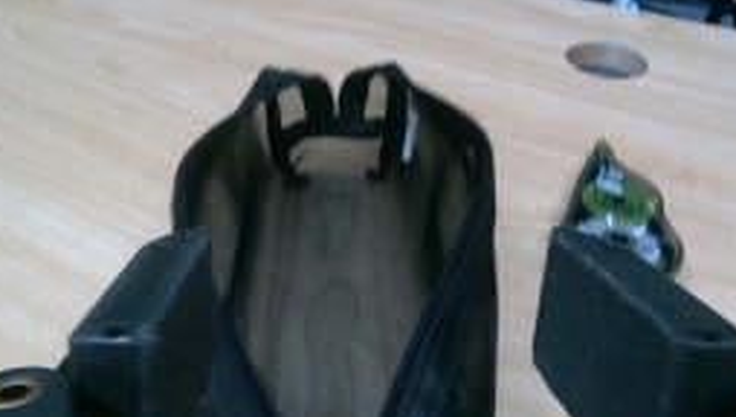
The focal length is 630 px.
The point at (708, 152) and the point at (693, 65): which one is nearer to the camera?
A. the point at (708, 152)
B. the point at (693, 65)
A
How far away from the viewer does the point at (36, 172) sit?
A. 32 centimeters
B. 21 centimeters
A
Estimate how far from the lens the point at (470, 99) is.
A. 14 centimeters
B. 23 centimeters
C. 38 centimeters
C
